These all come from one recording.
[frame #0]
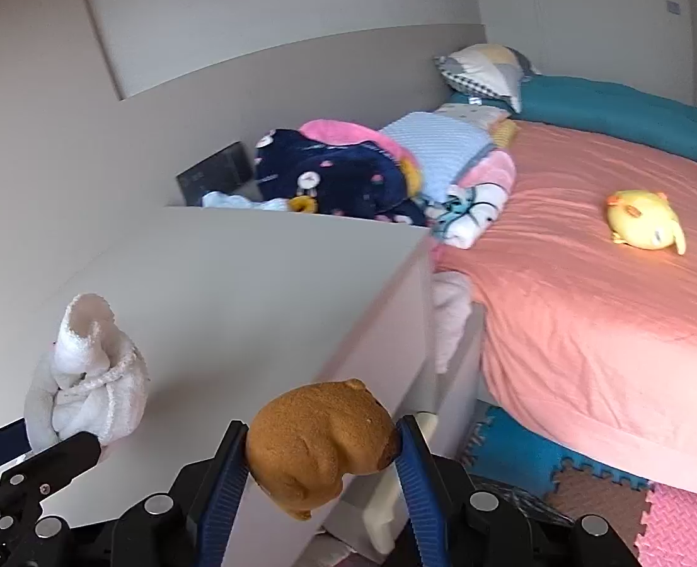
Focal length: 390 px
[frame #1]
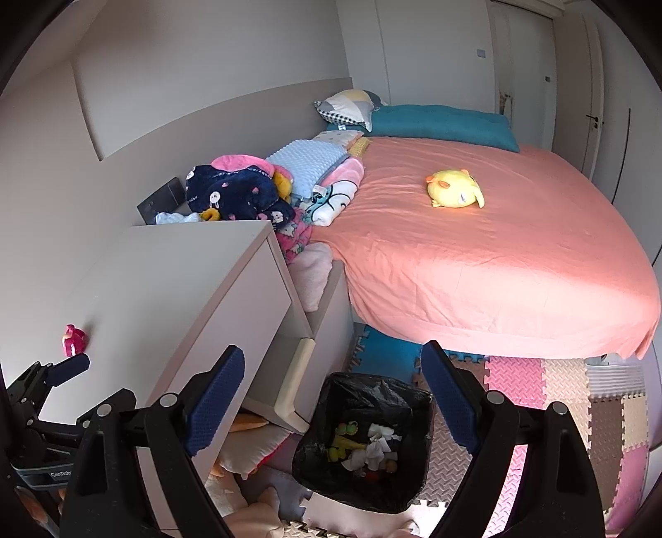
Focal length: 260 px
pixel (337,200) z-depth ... 32.8 inches
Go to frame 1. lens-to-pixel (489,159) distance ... 44.2 inches
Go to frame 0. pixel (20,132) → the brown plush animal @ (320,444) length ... 24.1 inches
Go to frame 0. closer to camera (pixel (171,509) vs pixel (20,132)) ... Pixel (171,509)
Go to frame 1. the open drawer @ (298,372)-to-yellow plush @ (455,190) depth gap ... 8.9 inches
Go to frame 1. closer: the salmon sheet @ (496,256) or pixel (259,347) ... Pixel (259,347)
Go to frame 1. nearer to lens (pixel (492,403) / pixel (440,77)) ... Pixel (492,403)
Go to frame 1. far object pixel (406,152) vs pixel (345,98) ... Pixel (345,98)
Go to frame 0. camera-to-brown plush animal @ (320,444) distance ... 3.9 inches
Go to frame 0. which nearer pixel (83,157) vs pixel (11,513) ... Pixel (11,513)
